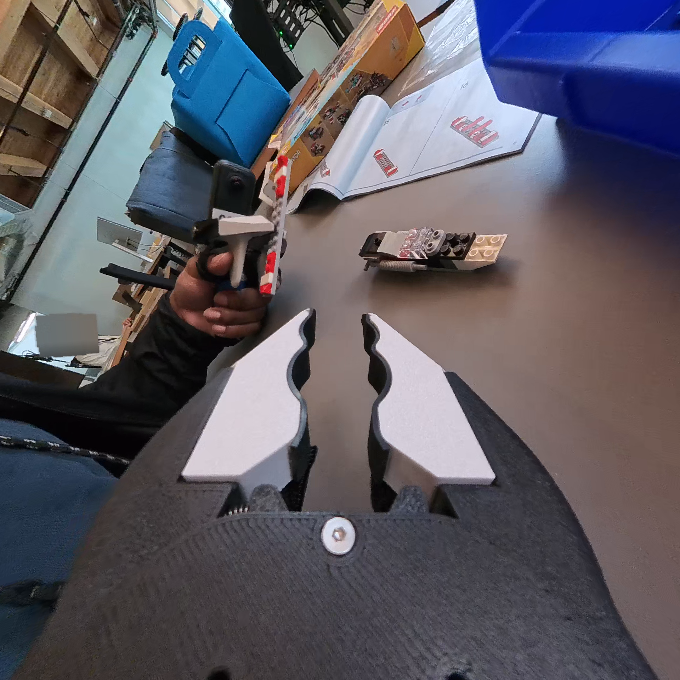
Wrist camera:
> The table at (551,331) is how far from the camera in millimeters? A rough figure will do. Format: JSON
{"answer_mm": 123}
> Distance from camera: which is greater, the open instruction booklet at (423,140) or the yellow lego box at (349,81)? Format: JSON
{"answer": "yellow lego box"}
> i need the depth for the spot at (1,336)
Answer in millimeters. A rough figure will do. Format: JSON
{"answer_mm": 4532}
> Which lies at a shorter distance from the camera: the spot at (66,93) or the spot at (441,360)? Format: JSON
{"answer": "spot at (441,360)"}
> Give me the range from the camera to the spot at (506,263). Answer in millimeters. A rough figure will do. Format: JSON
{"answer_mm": 151}
